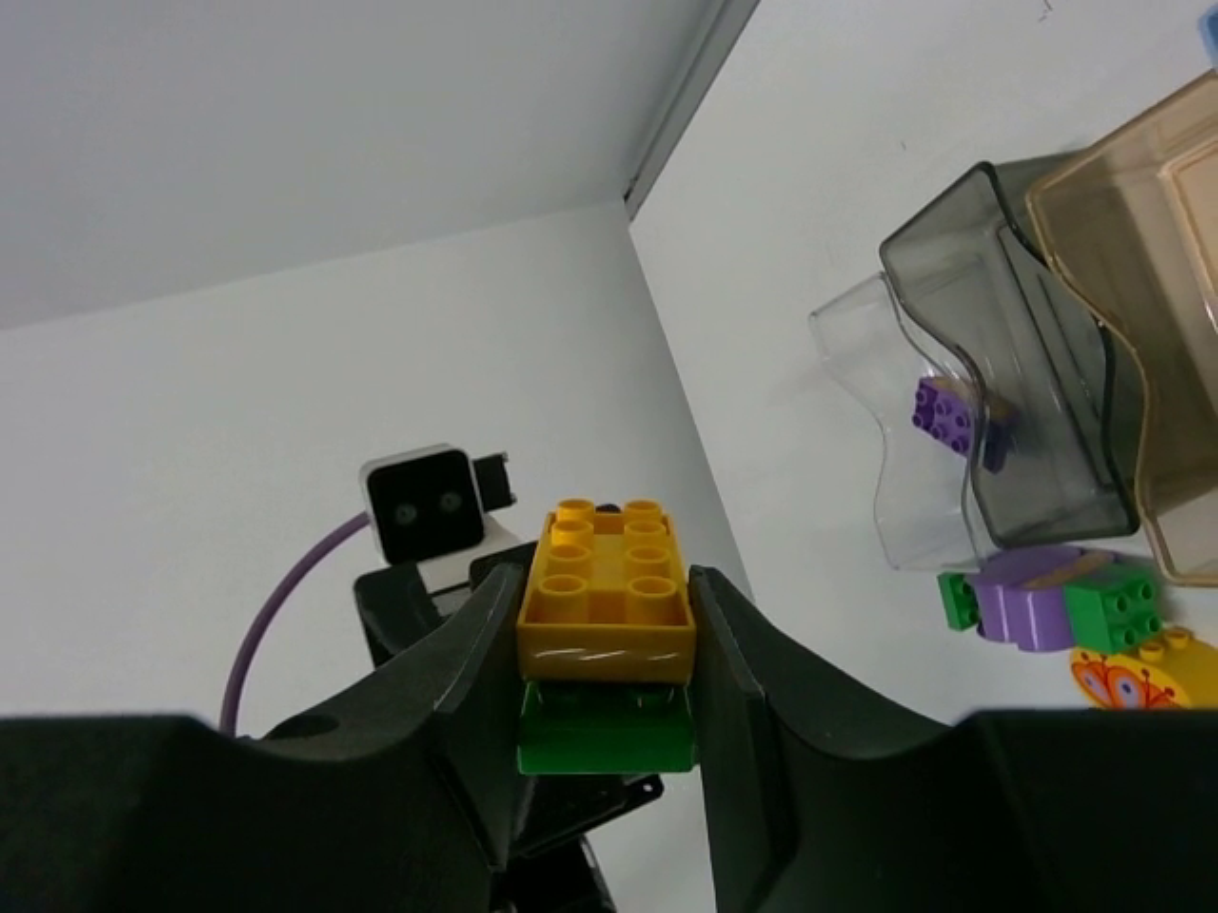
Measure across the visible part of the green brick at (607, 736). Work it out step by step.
Real size ≈ 1.5 cm
Edge pixels: (607, 683), (607, 773)
Size in the image = 773 − 683 = 90 px
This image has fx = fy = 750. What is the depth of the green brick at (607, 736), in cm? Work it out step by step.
Depth = focal length × real size ÷ size in the image = 750 × 1.5 ÷ 90 = 12.5 cm
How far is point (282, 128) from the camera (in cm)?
58.7
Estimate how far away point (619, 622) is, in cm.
13.2
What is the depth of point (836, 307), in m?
0.514
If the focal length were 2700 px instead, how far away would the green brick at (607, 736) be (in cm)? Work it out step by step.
Depth = focal length × real size ÷ size in the image = 2700 × 1.5 ÷ 90 = 45.0 cm
